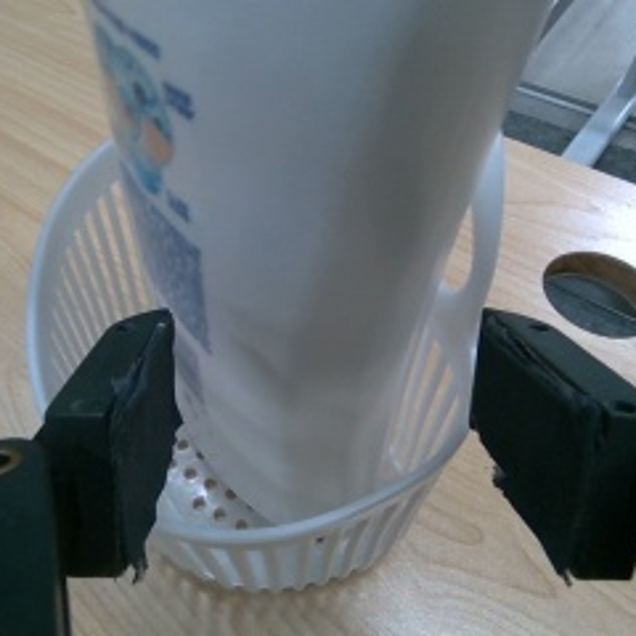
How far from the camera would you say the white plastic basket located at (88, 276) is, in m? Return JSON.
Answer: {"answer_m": 0.167}
